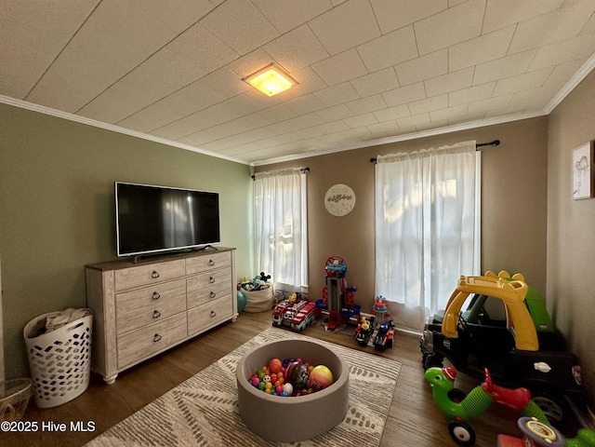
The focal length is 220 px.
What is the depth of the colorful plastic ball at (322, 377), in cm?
165.7
